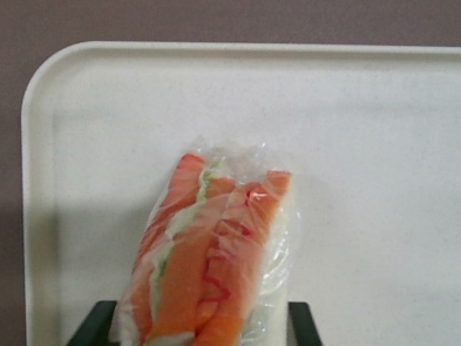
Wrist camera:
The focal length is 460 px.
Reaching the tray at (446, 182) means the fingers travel 11.7 centimeters to the right, 3.8 centimeters up and 7.1 centimeters forward.
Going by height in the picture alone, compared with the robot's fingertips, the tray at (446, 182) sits higher.
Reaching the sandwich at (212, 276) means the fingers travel 0.4 centimeters to the right, 2.7 centimeters up and 2.4 centimeters back.
